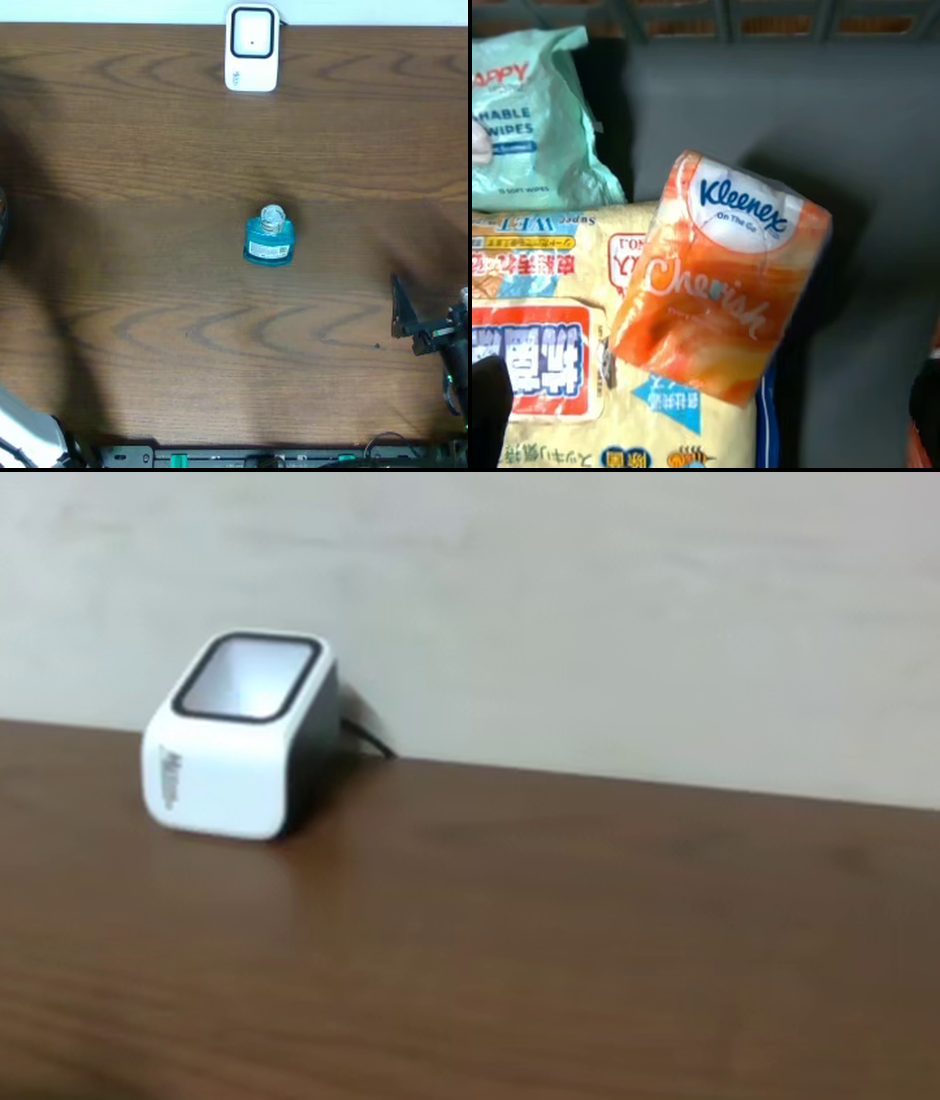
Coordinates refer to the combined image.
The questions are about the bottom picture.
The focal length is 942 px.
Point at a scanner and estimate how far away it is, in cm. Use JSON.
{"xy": [241, 734], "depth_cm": 49.5}
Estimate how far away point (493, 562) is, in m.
0.55
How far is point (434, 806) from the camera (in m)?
0.56
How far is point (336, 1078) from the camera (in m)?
0.36
